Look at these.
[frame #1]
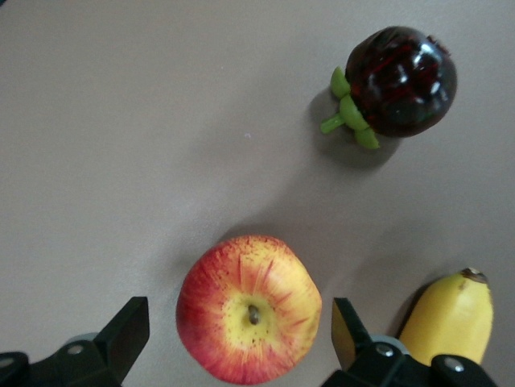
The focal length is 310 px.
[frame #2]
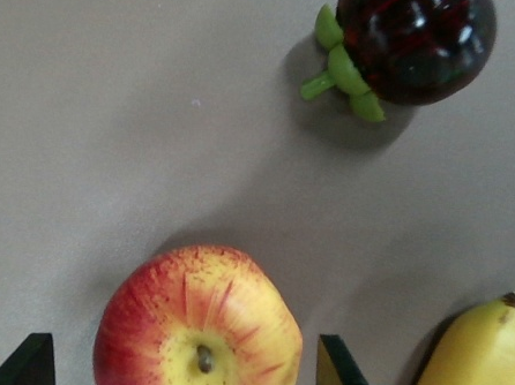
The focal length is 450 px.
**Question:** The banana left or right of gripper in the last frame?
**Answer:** right

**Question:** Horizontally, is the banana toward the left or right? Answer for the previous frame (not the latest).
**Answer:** right

